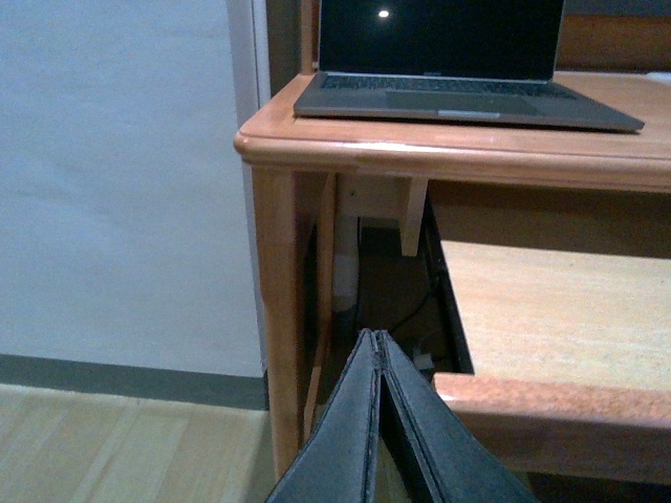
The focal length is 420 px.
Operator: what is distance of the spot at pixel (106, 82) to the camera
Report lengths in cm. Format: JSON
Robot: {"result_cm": 59.5}
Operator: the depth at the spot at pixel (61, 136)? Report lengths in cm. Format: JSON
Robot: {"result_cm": 64.2}
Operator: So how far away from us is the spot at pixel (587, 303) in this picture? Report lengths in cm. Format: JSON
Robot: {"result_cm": 28.1}
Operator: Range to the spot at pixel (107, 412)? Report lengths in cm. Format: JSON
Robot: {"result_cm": 93.3}
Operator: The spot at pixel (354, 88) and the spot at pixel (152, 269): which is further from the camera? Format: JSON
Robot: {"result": "spot at pixel (152, 269)"}
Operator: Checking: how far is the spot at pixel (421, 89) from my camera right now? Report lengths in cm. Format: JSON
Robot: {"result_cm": 44.2}
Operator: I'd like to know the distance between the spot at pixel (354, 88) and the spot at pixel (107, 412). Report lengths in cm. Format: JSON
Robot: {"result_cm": 89.6}
